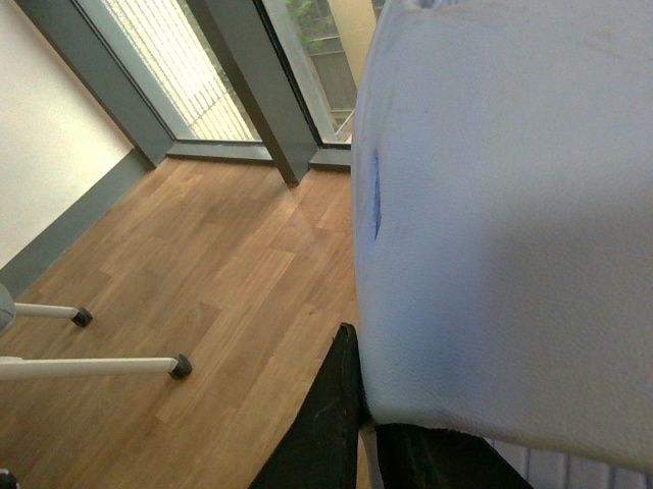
The range from the camera to point 100,268 is 1.40 m.
From the viewpoint of this photo, point 220,253 is 1.23 m away.
Measured from the camera, point 115,309 is 1.21 m away.
